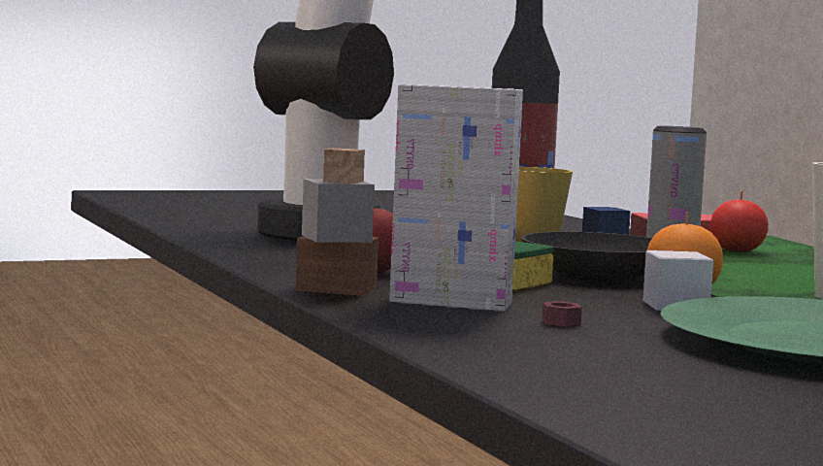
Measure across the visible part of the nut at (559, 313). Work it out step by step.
Physical size ≈ 2.7 cm
Endpoints: (543, 312), (581, 315)
Size in the image = √((581 - 543)² + (315 - 312)²) = 38 px
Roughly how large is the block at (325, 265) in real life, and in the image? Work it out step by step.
Physical size ≈ 6.5 cm
Endpoints: (296, 265), (377, 266)
Size in the image = √((377 - 296)² + (266 - 265)²) = 81 px
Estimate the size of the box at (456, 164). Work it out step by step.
Physical size ≈ 16.7 cm
Endpoints: (449, 307), (460, 86)
Size in the image = √((460 - 449)² + (307 - 86)²) = 221 px
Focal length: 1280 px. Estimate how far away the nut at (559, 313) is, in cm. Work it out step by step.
Depth = focal length · physical size / size in the image = 1280 · 2.7 / 38 = 90.9 cm
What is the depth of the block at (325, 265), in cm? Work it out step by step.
Depth = focal length · physical size / size in the image = 1280 · 6.5 / 81 = 102.7 cm
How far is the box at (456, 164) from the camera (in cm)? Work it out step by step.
Depth = focal length · physical size / size in the image = 1280 · 16.7 / 221 = 96.7 cm
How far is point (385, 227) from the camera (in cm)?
110.1
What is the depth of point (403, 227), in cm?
97.3
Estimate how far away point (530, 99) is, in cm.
141.0
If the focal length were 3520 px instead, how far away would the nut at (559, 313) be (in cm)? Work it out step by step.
Depth = focal length · physical size / size in the image = 3520 · 2.7 / 38 = 250.1 cm
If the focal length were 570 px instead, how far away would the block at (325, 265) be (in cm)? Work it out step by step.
Depth = focal length · physical size / size in the image = 570 · 6.5 / 81 = 45.7 cm
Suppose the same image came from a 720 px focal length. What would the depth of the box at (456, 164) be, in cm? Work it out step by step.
Depth = focal length · physical size / size in the image = 720 · 16.7 / 221 = 54.4 cm
